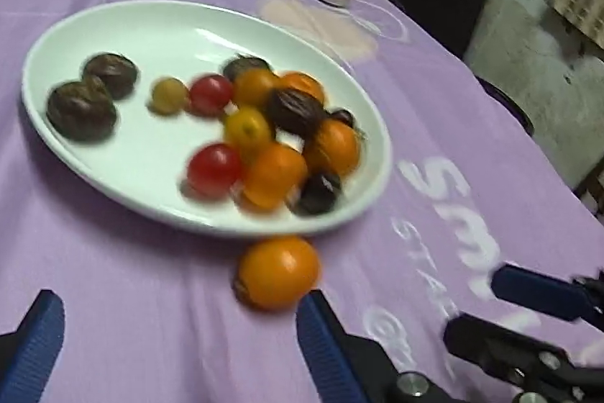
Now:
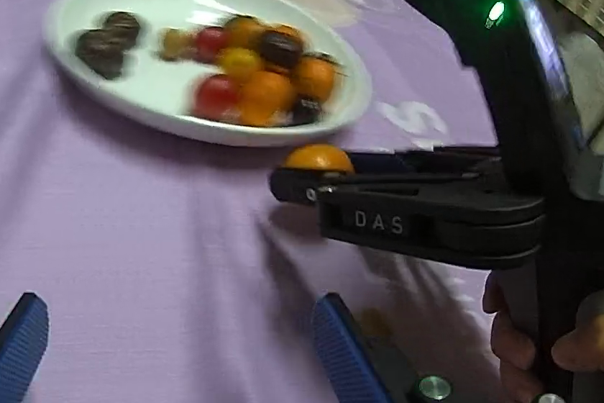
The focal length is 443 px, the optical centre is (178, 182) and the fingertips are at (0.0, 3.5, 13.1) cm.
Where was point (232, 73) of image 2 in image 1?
[235, 144]
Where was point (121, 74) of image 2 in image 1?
[106, 137]
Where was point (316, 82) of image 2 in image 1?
[335, 152]
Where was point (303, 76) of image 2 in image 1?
[320, 146]
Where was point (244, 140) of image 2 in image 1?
[245, 235]
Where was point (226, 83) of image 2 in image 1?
[227, 157]
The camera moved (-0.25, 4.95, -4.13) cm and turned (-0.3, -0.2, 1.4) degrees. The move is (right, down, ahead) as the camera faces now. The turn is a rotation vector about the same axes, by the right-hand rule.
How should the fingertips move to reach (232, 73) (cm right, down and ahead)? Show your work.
Same point in image 1: (235, 144)
Lens distortion: small
Without the rotation = (235, 144) rotated by (0.3, 0.2, -1.4) degrees = (236, 140)
Parallax in y = 140 - 73 = 67 px
Pixels from centre = 140 - 182 = -42 px
Depth = (focal length * move down - pixels from centre * move ahead) / parallax = (443 * 4.95 - (-42) * (-4.13)) / 67 = (2192.85 - 173.46) / 67 = 2019.39 / 67 = 30.1 cm
Right of the camera ~ 3.8 cm
Down from the camera ~ -7.6 cm
From the fingertips = (right, down, depth) - fingertips = (3.8, -7.6, 30.1) - (0.0, 3.5, 13.1) = (3.8, -11.1, 17.0) cm
Is that point where the fingertips would close? no
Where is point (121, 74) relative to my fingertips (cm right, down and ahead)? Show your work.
Same point in image 1: (106, 137)
Lens distortion: small
Without the rotation = (106, 137) rotated by (0.3, 0.2, -1.4) degrees = (106, 136)
Parallax in y = 136 - 74 = 62 px
Pixels from centre = 136 - 182 = -46 px
Depth = (focal length * move down - pixels from centre * move ahead) / parallax = (443 * 4.95 - (-46) * (-4.13)) / 62 = (2192.85 - 189.98) / 62 = 2002.87 / 62 = 32.3 cm
Right of the camera ~ -4.2 cm
Down from the camera ~ -8.1 cm
From the fingertips = (right, down, depth) - fingertips = (-4.2, -8.1, 32.3) - (0.0, 3.5, 13.1) = (-4.2, -11.6, 19.2) cm
Is that point where the fingertips would close? no
